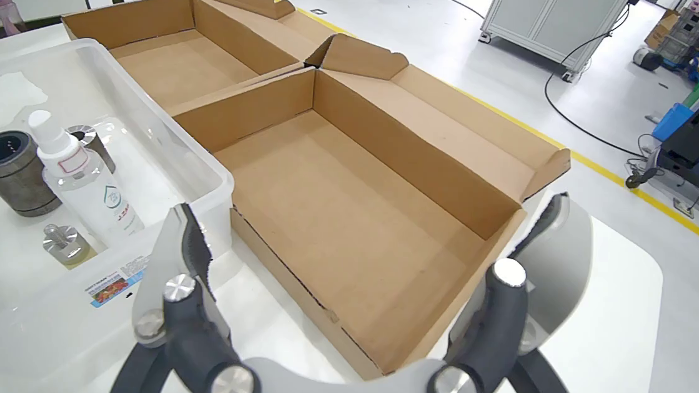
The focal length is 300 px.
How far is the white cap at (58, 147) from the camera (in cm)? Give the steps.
Physical size ≈ 4.7 cm
Opposite edges: (33, 112), (75, 172)
Size in the image = √((75 − 33)² + (172 − 112)²) = 73 px
Depth = focal length × physical size / size in the image = 300 × 4.7 / 73 = 19.3 cm
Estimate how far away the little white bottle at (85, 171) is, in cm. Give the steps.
Physical size ≈ 4.1 cm
Opposite edges: (57, 195), (101, 158)
Size in the image = √((101 − 57)² + (195 − 158)²) = 57 px
Depth = focal length × physical size / size in the image = 300 × 4.1 / 57 = 21.6 cm
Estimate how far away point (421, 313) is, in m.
0.284
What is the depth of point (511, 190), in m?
0.352
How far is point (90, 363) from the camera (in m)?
0.218
